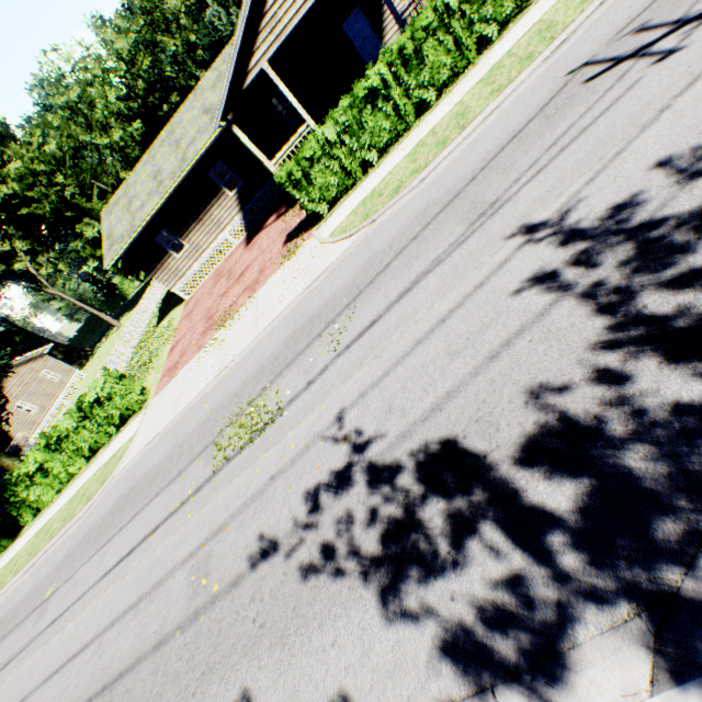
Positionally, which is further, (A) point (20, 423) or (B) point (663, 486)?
(A) point (20, 423)

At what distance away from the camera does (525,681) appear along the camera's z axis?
2809 millimetres

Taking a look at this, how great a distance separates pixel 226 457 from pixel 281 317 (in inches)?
168

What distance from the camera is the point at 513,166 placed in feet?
22.3

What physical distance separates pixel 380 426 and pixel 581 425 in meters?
2.67

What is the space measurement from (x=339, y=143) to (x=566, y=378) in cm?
1101

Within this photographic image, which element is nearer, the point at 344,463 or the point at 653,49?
the point at 344,463

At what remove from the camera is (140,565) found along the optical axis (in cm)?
800

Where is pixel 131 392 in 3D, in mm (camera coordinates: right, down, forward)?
(-10201, 1908, 16281)

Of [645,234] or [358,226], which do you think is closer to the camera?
[645,234]

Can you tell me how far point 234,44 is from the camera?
12.6 metres

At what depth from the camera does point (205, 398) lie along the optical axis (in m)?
11.0

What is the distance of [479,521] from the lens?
12.1 feet

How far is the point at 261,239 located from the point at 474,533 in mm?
17364

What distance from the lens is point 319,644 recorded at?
412cm

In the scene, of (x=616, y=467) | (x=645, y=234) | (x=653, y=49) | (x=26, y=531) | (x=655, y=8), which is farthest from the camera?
(x=26, y=531)

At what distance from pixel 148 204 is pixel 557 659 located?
76.2 feet

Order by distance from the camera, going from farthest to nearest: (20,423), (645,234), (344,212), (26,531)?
(20,423)
(26,531)
(344,212)
(645,234)

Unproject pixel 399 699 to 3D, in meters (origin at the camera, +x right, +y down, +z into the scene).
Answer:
(0.46, 3.28, 3.31)

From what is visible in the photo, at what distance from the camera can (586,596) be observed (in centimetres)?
285

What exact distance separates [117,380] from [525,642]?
16.6 m

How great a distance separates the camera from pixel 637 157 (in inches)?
194

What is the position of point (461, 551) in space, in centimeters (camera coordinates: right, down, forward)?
(115, 208, 365)
